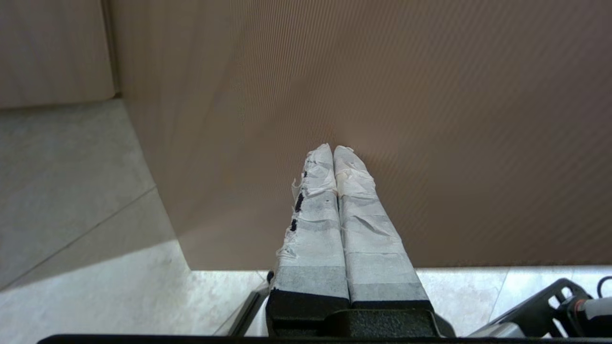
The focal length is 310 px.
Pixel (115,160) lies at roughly 68 centimeters from the camera.
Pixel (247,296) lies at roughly 73 centimeters from the camera.
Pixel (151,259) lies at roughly 66 centimeters from the camera.
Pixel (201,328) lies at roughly 66 centimeters from the camera.
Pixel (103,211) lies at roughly 65 centimeters from the camera.
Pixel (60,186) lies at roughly 62 centimeters from the camera.
